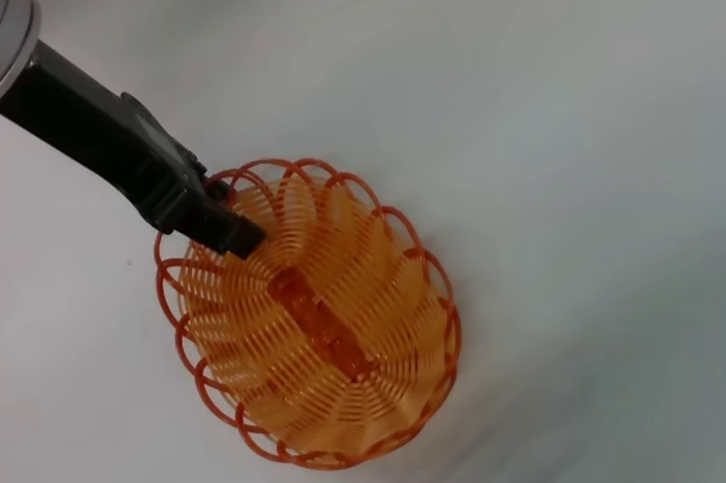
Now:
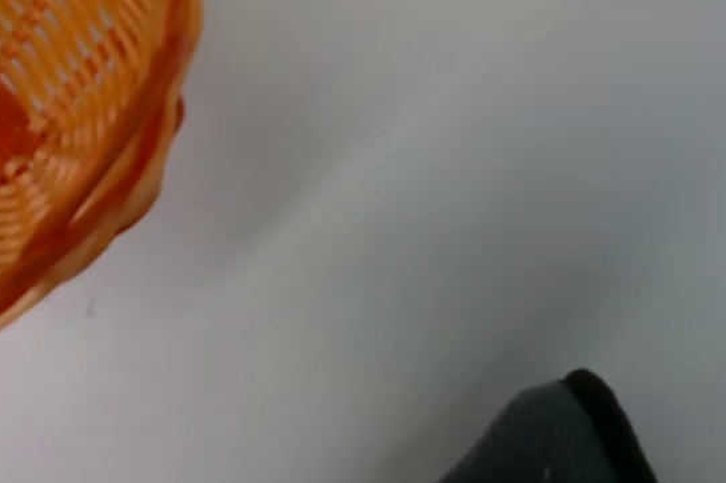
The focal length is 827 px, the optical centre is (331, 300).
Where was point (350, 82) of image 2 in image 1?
[582, 297]
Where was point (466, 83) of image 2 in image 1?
[678, 311]
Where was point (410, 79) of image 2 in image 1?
[632, 301]
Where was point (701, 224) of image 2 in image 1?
out of view
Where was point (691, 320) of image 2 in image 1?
out of view
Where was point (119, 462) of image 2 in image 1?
out of view
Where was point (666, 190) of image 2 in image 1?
out of view
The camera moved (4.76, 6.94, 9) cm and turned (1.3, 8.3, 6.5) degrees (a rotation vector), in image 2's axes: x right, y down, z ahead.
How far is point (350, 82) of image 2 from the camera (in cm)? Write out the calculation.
Same point in image 1: (582, 297)
Lens distortion: small
Corrected for the turn = (582, 297) rotated by (-1.3, -8.3, -6.5) degrees = (455, 295)
Disparity in y = 295 - 82 = 213 px
Pixels from centre = 295 - 300 = -5 px
Depth = (focal length * move down - pixels from centre * move ahead) / disparity = (827 * 6.94 - (-5) * 9) / 213 = (5739.38 - (-45)) / 213 = 5784.38 / 213 = 27.2 cm
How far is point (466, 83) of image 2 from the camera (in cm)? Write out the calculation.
Same point in image 1: (678, 311)
Lens distortion: small
Corrected for the turn = (678, 311) rotated by (-1.3, -8.3, -6.5) degrees = (545, 298)
Disparity in y = 298 - 83 = 215 px
Pixels from centre = 298 - 300 = -2 px
Depth = (focal length * move down - pixels from centre * move ahead) / disparity = (827 * 6.94 - (-2) * 9) / 215 = (5739.38 - (-18)) / 215 = 5757.38 / 215 = 26.8 cm
